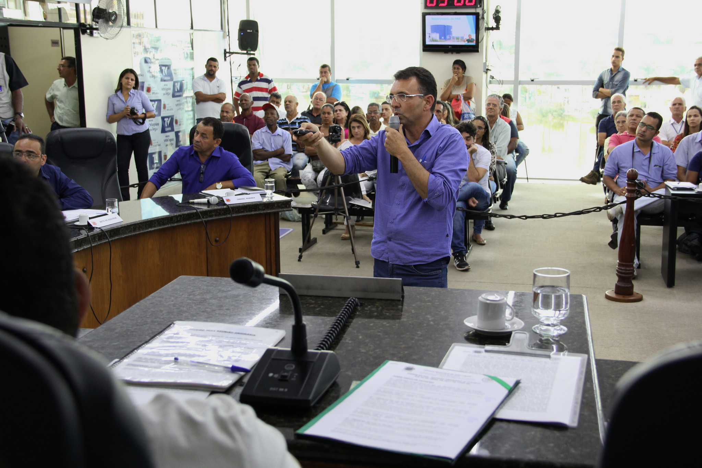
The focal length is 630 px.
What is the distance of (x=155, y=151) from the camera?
322 inches

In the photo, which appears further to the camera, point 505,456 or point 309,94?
point 309,94

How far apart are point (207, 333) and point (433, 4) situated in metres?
8.41

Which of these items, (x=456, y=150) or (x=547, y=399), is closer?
(x=547, y=399)

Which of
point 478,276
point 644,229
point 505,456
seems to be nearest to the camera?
point 505,456

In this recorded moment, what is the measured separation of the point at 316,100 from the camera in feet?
27.1

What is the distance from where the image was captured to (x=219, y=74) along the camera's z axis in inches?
395

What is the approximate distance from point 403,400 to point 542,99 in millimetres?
9564

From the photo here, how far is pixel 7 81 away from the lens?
629cm

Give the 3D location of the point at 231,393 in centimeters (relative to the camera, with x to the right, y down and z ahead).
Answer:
(-25, 33, 130)

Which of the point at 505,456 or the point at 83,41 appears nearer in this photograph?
the point at 505,456

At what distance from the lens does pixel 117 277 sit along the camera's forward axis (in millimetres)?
3252

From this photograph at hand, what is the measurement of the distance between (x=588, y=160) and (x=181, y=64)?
6375mm

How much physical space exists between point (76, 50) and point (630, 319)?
5938mm

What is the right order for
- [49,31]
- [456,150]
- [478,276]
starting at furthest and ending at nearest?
[49,31]
[478,276]
[456,150]

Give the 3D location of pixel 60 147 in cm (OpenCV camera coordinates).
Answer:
(-202, -60, 439)

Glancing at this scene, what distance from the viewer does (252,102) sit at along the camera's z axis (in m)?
8.06

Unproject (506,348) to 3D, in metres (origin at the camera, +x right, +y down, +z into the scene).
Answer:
(0.37, 0.27, 1.48)

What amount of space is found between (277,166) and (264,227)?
3.40 meters

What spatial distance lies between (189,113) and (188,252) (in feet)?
19.8

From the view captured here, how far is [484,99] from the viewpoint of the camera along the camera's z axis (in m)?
9.63

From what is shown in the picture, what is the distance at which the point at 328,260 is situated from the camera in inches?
215

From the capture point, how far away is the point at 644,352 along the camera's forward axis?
344cm
